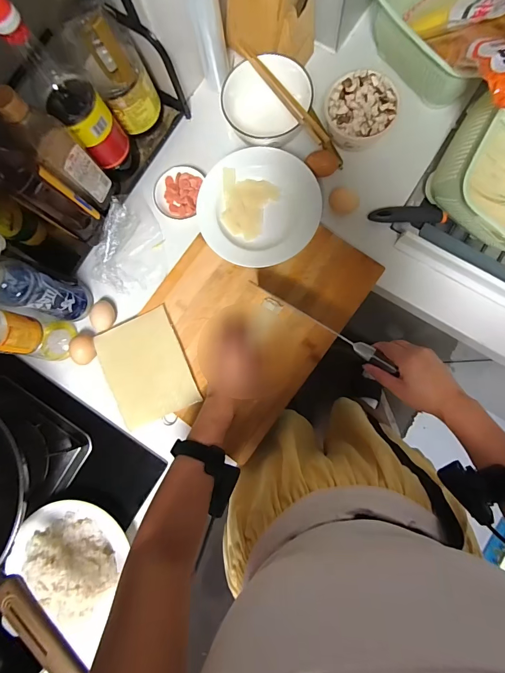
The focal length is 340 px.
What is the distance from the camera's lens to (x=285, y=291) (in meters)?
0.604

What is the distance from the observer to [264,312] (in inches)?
23.10

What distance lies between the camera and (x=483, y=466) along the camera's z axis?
15.43 inches

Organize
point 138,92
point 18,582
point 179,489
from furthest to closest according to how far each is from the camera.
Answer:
point 138,92, point 18,582, point 179,489

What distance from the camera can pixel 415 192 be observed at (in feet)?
2.005

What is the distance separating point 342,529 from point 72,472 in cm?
47.8

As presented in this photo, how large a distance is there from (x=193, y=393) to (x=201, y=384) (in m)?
0.020

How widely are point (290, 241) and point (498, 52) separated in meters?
0.355

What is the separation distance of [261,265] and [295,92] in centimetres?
29.6

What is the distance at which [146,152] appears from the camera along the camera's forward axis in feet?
2.127

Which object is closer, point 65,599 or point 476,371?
point 65,599

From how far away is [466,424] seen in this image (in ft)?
1.336

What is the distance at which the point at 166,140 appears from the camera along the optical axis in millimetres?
651

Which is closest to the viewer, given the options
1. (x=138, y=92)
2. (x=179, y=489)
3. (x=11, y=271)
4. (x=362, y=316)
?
(x=179, y=489)

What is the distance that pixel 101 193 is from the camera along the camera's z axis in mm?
596

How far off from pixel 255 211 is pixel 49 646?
67.1 cm

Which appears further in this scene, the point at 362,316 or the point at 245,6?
the point at 362,316

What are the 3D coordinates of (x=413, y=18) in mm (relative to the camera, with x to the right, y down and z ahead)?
(271, -537, 580)

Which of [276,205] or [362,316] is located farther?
[362,316]

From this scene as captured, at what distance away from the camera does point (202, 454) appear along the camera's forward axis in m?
0.458

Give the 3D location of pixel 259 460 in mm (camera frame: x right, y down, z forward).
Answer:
(11, 204, 566)

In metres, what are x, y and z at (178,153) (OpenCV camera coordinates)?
(-0.146, -0.360, 0.679)

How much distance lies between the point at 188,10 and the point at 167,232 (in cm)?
32.5
